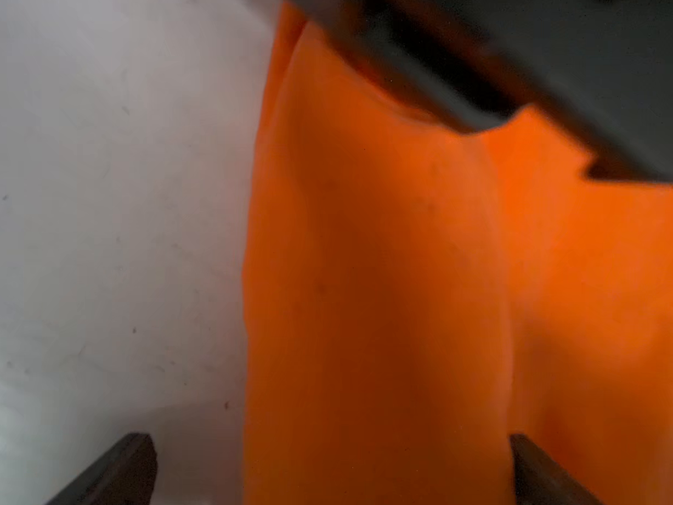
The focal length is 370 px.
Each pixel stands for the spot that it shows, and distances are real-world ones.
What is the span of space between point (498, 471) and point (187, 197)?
0.100 metres

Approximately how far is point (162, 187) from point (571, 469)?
0.184 m

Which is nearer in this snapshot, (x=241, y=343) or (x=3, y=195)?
(x=3, y=195)

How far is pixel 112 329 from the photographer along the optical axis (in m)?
0.093

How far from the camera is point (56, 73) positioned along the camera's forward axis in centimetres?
8.7

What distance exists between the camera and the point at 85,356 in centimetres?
9.1

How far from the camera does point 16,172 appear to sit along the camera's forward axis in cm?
8.4

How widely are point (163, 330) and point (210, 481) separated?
4.2cm

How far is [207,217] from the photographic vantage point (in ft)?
0.340

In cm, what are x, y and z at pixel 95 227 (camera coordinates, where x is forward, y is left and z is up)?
(9.1, 6.1, 0.6)

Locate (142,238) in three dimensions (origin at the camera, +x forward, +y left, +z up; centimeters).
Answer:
(9.6, 5.2, 0.4)

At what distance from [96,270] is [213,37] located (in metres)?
0.068

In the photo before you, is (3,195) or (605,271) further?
(605,271)

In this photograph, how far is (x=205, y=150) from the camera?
10.3 centimetres

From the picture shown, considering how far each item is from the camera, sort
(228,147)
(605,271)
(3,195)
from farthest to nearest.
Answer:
(605,271) > (228,147) > (3,195)

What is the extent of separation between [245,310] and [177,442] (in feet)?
0.123

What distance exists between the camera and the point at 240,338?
108 mm

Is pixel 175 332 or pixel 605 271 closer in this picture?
pixel 175 332

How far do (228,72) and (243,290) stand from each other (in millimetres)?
59

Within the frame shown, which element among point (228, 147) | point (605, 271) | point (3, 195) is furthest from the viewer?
point (605, 271)

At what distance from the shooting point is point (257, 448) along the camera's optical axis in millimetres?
96

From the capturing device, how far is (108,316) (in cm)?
9.3

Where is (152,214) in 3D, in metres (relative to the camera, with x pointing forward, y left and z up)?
(0.097, 0.050, 0.009)
